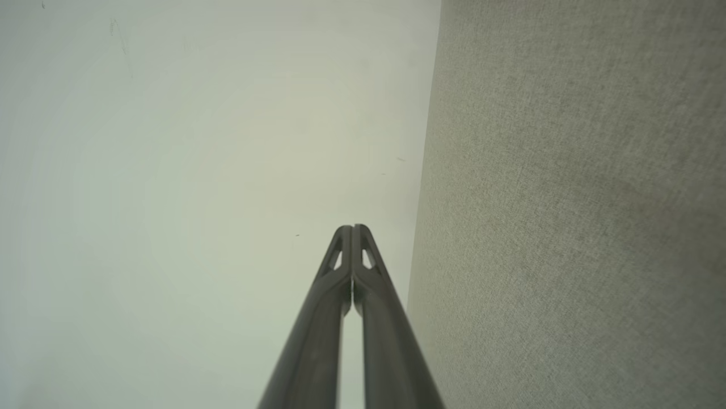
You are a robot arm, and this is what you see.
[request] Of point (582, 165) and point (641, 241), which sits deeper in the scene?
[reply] point (582, 165)
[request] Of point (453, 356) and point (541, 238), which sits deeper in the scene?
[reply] point (453, 356)
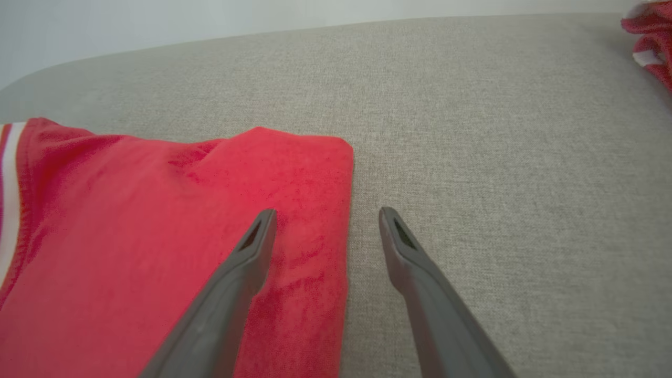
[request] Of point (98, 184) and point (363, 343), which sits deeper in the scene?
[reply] point (98, 184)
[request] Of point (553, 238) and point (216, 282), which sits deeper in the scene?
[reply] point (553, 238)
